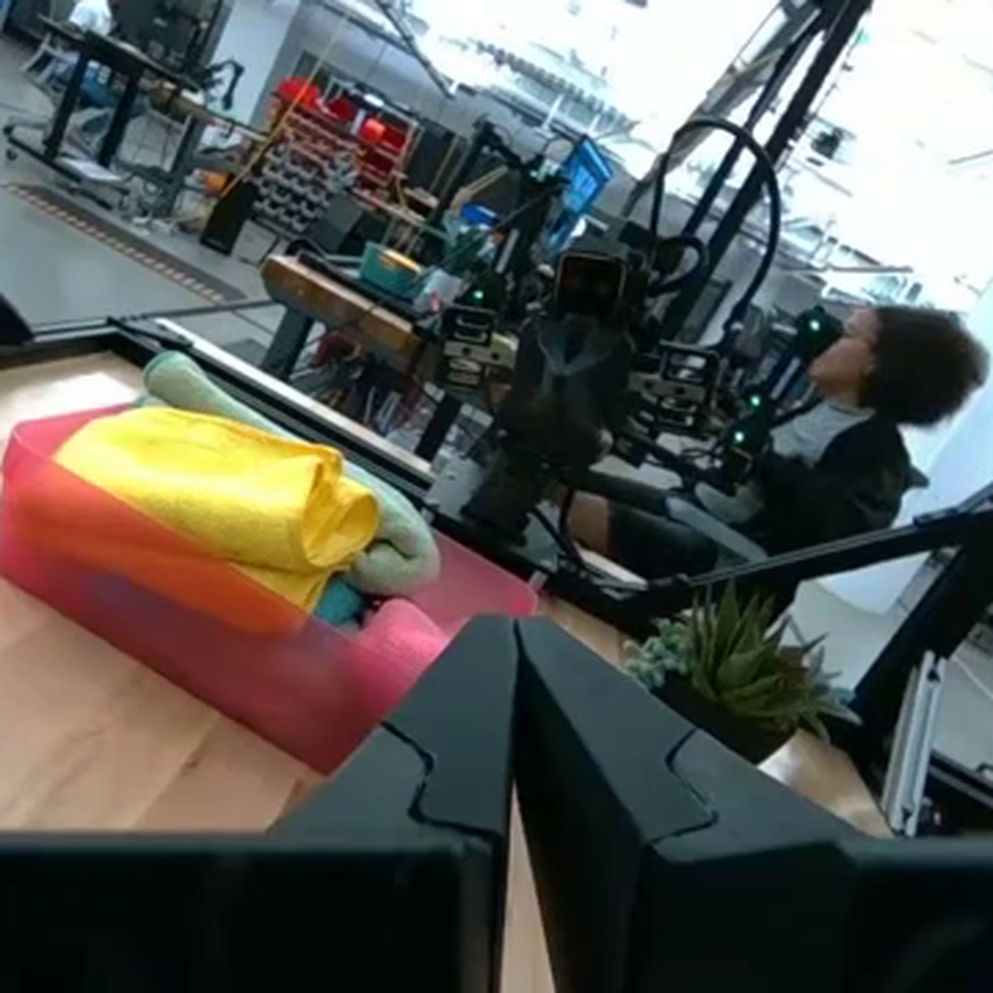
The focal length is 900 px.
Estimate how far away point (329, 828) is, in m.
0.057
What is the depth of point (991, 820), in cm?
75.7
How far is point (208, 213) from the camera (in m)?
4.884
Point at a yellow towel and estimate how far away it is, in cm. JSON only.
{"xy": [246, 486], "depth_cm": 40.1}
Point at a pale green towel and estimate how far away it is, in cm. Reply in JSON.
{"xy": [398, 564], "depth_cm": 47.0}
